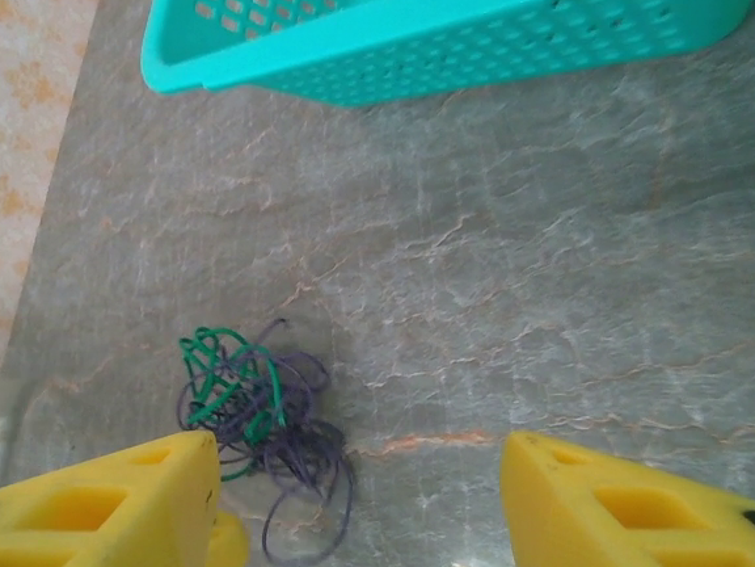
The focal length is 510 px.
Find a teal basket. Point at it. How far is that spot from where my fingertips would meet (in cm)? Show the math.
Where the fingertips would meet: at (359, 455), depth ≈ 9.3 cm
Teal basket: at (309, 24), depth ≈ 16.6 cm
Forward = object depth - fingertip depth = 16.6 - 9.3 = 7.3 cm
Right of the fingertips ≈ -1.6 cm
Down from the fingertips ≈ -11.2 cm
Distance = sqrt(forward^2 + right^2 + down^2) = sqrt(7.3^2 + (-1.6)^2 + (-11.2)^2) = 13.5 cm
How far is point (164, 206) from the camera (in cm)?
41.0
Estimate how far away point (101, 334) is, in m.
0.433
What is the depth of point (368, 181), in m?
0.278
